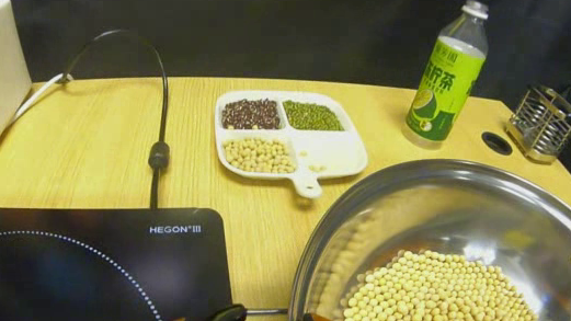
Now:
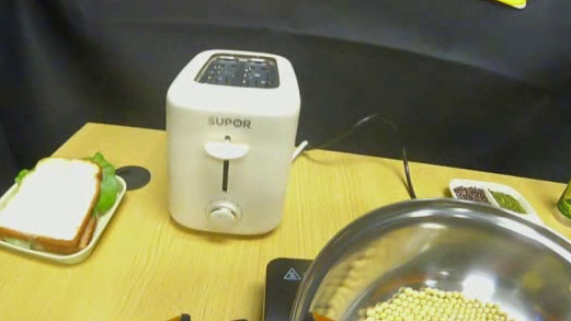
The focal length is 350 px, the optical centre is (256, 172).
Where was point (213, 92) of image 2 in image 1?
out of view
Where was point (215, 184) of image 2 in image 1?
out of view
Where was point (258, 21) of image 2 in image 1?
out of view
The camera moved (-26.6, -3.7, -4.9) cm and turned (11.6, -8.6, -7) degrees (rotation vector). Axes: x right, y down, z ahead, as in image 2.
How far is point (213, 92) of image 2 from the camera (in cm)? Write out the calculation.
Same point in image 1: out of view, so can't triangulate
Estimated depth ≈ 27.8 cm
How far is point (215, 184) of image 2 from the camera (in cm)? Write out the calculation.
Same point in image 1: out of view, so can't triangulate
Estimated depth ≈ 30.1 cm
